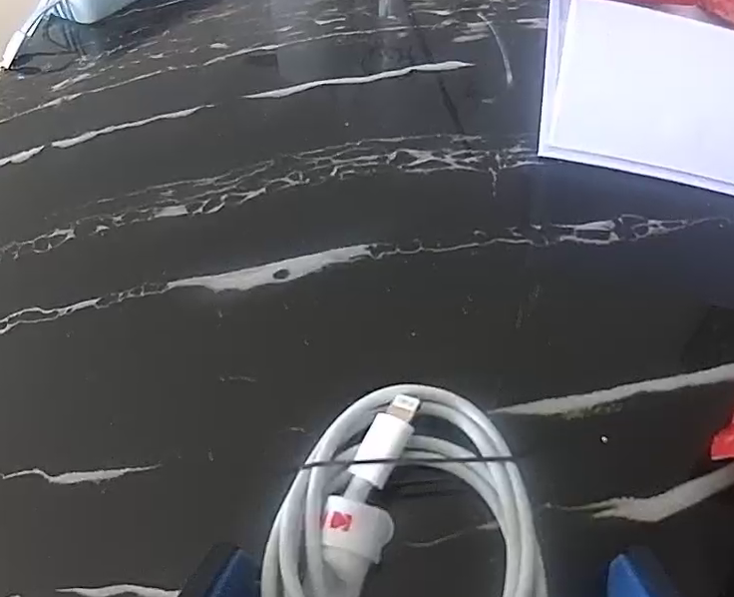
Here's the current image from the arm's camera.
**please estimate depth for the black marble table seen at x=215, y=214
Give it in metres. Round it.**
approximately 0.19 m

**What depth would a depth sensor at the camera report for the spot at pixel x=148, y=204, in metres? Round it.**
approximately 0.20 m

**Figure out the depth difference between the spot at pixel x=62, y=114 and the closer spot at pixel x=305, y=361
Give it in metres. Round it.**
approximately 0.10 m

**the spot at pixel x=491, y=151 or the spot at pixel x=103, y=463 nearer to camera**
the spot at pixel x=103, y=463

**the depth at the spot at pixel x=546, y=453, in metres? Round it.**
approximately 0.13 m

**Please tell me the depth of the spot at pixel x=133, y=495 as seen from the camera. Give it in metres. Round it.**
approximately 0.13 m

